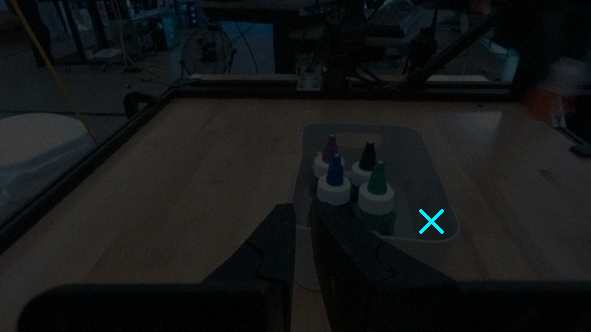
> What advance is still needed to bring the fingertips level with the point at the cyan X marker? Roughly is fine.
approx. 17cm
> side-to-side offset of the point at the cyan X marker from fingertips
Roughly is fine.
14cm to the right
